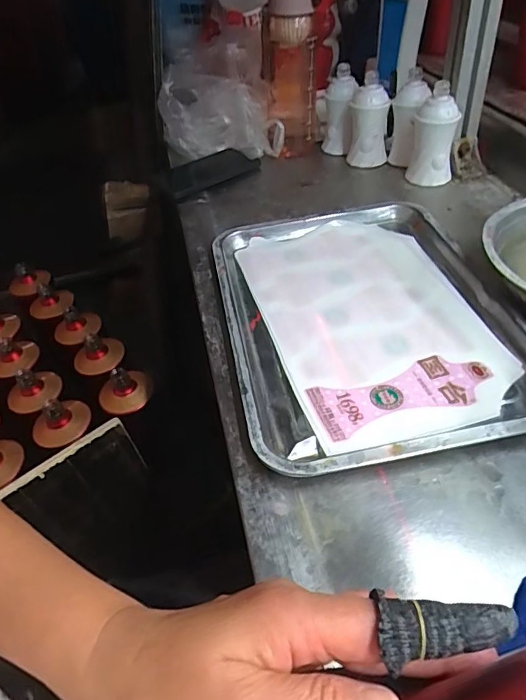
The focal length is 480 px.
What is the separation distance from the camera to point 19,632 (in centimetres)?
21.1

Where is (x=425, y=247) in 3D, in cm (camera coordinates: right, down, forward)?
(18.4, -11.6, 54.9)

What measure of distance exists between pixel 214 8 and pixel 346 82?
41.3 centimetres

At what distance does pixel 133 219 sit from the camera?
0.92 m

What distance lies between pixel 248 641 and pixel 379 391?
0.26 metres

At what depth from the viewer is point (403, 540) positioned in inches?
12.45

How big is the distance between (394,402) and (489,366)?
8.9cm

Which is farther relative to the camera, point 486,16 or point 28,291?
point 28,291

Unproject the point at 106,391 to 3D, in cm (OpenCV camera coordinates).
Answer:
(-22.6, 6.0, 69.1)

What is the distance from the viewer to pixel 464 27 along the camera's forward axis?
1.918 ft

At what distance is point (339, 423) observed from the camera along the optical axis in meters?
0.38

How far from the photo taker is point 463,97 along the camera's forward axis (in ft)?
2.02

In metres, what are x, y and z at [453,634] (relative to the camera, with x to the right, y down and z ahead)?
(0.070, 0.104, 0.178)

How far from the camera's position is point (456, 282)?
493mm

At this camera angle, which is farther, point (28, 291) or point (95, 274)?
point (95, 274)

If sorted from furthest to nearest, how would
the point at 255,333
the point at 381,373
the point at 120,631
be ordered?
the point at 255,333, the point at 381,373, the point at 120,631

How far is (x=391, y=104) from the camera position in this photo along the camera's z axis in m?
0.67

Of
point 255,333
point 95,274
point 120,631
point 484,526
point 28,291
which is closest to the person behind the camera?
point 120,631

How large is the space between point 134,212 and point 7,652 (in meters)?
0.82

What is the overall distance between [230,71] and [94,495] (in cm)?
65.4

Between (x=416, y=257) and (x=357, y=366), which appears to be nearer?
(x=357, y=366)

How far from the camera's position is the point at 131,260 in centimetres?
169.8

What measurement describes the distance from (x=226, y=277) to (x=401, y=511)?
0.29 m
